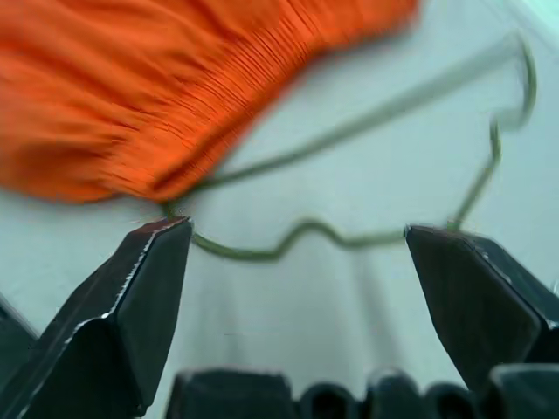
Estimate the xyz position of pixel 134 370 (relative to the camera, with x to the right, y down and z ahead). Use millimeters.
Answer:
(-26, 29, 62)

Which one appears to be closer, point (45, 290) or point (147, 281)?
point (147, 281)

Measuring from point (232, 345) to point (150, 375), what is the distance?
9.6cm

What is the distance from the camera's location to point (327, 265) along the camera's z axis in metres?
0.182

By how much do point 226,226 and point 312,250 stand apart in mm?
47

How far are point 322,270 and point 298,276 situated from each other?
14 millimetres

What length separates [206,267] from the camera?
169 mm

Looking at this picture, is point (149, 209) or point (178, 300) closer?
point (178, 300)

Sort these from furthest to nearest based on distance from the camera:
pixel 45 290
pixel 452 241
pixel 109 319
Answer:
pixel 45 290 > pixel 452 241 > pixel 109 319

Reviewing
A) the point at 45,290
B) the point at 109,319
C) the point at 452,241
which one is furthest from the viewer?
the point at 45,290

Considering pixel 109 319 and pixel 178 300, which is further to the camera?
pixel 178 300

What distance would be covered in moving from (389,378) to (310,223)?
0.128m

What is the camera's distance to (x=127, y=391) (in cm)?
6.4

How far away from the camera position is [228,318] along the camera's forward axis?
164 mm

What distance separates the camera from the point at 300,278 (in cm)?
17.7

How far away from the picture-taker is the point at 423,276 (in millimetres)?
94

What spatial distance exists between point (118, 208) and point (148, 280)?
11.1 cm

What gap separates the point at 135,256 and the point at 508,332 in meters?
0.072

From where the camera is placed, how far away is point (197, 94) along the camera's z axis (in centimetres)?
16.5

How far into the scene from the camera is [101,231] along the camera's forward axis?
0.533 feet

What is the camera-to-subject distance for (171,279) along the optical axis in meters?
0.081

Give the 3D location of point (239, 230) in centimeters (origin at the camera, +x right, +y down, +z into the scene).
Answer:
(-1.8, 1.1, 17.8)

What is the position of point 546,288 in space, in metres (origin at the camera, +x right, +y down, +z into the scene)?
(0.050, 0.015, 0.062)
